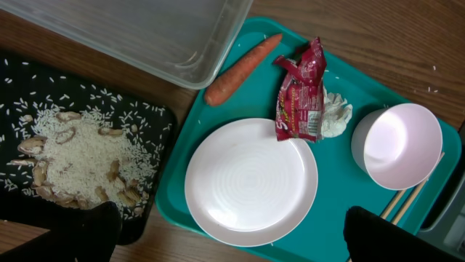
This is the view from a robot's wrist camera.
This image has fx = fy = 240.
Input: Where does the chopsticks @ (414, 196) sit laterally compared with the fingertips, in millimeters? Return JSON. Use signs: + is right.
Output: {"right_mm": 299}
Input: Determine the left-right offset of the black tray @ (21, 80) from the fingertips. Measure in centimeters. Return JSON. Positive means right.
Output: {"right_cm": -25.7}
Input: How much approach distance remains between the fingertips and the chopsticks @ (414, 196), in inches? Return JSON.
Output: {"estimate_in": 9.0}
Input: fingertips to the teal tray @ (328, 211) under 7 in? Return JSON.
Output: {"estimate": false}
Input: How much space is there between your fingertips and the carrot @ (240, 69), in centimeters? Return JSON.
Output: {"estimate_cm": 22.8}
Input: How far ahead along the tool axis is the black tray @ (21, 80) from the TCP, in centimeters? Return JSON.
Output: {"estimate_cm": 21.1}
